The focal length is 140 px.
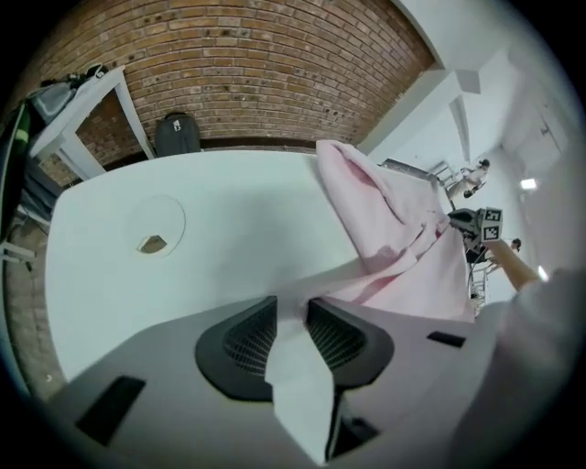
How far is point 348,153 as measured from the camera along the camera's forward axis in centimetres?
14.4

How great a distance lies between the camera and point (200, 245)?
100mm

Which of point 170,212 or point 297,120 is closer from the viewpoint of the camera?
point 170,212

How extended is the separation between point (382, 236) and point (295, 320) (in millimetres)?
137

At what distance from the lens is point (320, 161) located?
0.145 metres

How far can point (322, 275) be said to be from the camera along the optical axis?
5.03 inches

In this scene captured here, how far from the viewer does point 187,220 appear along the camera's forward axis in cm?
10.1

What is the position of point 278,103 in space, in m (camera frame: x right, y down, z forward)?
(-0.108, -0.934, 0.797)

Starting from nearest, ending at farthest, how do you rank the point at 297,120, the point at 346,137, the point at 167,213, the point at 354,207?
the point at 167,213 < the point at 354,207 < the point at 297,120 < the point at 346,137

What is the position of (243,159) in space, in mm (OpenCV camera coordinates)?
(-55, -77, 137)

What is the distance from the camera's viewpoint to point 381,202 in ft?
0.553

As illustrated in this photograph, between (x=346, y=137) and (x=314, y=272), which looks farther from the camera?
(x=346, y=137)

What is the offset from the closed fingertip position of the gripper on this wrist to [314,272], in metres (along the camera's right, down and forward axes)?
(0.012, -0.014, 0.016)

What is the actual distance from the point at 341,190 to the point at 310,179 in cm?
3.7

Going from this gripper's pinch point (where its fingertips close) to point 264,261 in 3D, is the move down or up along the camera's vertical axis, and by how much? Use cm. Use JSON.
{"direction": "up", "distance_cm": 2.7}

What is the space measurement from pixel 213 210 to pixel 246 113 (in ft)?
3.674

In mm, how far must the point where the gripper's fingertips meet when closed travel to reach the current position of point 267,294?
29

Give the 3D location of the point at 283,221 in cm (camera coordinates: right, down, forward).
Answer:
(-1.0, -0.9, 13.1)

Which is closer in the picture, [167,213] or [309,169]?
[167,213]

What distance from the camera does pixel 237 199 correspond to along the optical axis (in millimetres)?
122

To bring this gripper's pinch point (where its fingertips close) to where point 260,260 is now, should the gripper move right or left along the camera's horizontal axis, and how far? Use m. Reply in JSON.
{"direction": "left", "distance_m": 0.036}

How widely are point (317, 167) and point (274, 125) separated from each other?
115.1cm

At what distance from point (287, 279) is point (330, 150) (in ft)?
0.468

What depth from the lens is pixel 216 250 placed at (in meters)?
0.103

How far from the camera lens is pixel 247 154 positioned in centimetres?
14.1

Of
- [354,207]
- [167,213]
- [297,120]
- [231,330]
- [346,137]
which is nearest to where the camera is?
[231,330]

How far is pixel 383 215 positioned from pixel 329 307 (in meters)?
0.147
